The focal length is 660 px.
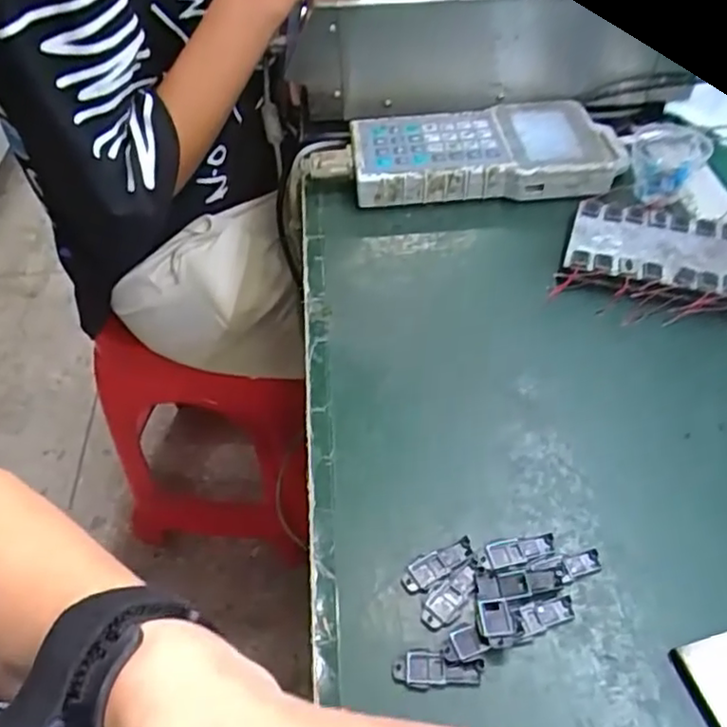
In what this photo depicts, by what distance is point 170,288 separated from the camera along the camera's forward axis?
2.363 ft

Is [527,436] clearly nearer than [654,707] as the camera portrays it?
No

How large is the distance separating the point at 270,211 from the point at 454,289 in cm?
37.4

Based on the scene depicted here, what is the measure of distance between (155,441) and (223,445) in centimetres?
15.5

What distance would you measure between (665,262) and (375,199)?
0.219 metres

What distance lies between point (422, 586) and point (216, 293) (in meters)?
0.441

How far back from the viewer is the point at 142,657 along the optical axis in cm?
20.2

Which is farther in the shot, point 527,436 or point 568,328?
point 568,328

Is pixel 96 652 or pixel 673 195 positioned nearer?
pixel 96 652

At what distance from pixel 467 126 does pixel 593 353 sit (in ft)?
0.780

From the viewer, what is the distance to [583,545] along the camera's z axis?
1.117 ft

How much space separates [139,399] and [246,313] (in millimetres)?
296

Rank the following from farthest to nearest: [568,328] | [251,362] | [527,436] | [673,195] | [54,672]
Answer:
[251,362] → [673,195] → [568,328] → [527,436] → [54,672]

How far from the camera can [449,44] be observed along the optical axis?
569mm

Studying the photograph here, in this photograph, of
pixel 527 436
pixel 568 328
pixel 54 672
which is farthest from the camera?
pixel 568 328

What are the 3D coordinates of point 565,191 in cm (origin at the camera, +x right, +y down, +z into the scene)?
(16.0, -13.7, 52.8)

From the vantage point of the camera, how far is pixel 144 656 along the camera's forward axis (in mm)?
202

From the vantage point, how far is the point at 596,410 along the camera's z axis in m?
0.403

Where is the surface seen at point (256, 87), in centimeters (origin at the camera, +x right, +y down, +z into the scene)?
(-11.0, -28.5, 68.7)

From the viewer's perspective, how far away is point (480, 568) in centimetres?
33.0

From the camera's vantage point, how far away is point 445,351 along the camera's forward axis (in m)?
0.429

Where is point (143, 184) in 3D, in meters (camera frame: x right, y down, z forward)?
(-0.182, -0.148, 0.550)

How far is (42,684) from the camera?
201 millimetres
